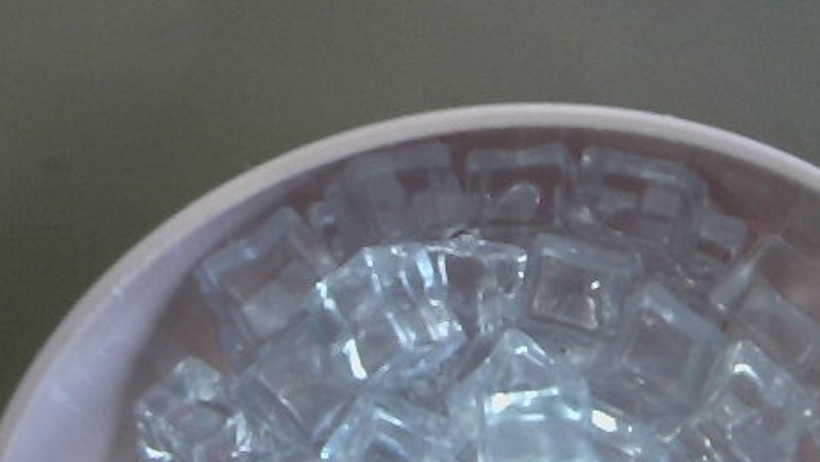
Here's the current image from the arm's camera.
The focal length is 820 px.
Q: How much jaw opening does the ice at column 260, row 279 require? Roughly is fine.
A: 1 in
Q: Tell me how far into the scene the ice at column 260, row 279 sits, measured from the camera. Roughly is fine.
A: 7 in
